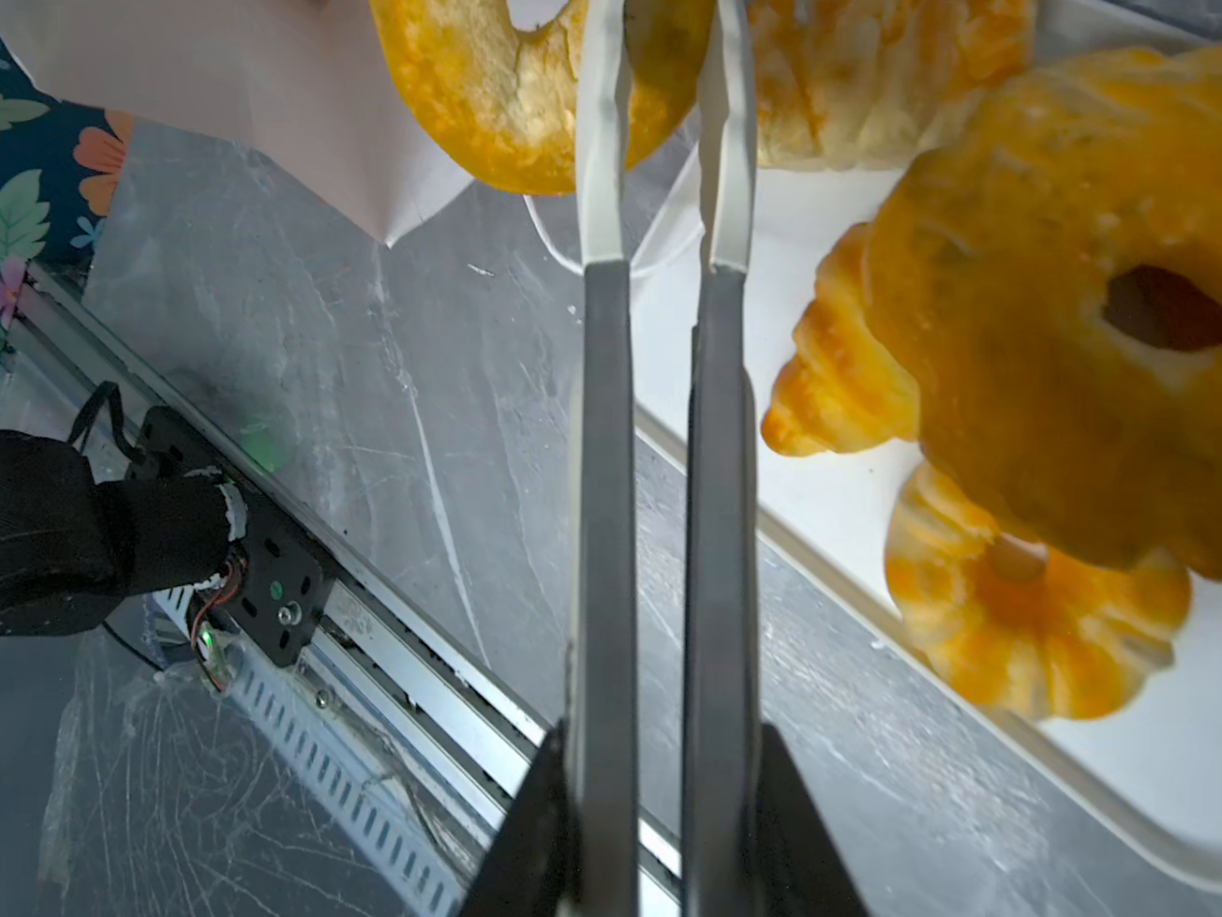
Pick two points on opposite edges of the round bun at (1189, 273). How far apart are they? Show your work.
Physical size ≈ 12.6 cm
Edges: (1189, 52), (1189, 567)
Apparent size = 567 - 52 = 515 px
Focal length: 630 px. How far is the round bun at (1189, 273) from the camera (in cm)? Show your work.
Depth = focal length · physical size / apparent size = 630 · 12.6 / 515 = 15.4 cm
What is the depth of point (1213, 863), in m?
0.209
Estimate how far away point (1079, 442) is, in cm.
15.5
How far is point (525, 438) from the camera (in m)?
0.329
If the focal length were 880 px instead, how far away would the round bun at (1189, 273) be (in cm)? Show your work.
Depth = focal length · physical size / apparent size = 880 · 12.6 / 515 = 21.5 cm
